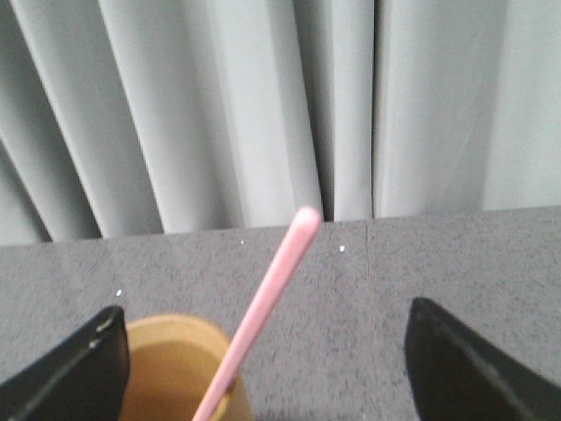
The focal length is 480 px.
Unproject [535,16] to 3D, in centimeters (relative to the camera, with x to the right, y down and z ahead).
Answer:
(22.5, -17.2, 43.7)

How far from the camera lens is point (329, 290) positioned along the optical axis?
0.43m

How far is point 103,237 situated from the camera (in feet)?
2.00

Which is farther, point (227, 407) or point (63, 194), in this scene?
point (63, 194)

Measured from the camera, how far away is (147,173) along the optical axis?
1.848ft

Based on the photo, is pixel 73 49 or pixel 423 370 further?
pixel 73 49

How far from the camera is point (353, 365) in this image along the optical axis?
0.35 meters

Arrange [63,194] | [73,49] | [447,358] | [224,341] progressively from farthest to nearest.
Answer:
1. [63,194]
2. [73,49]
3. [224,341]
4. [447,358]

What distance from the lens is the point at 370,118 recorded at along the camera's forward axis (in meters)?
0.47

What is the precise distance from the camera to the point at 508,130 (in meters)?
0.50

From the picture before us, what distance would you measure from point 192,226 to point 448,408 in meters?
0.49

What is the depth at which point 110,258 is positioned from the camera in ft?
1.73

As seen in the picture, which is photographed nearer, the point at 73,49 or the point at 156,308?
the point at 156,308

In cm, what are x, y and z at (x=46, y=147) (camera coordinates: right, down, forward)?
(-26.5, -7.2, 54.1)

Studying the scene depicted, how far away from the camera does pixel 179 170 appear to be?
525 mm

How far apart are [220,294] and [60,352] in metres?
0.36

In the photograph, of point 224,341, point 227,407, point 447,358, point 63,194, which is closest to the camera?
point 447,358

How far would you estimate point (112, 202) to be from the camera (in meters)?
0.56

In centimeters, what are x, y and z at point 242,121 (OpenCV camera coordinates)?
(-3.9, -9.1, 49.3)

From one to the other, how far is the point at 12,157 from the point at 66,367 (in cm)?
52.3

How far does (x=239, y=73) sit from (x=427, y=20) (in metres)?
0.17

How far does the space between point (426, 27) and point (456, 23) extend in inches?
1.23
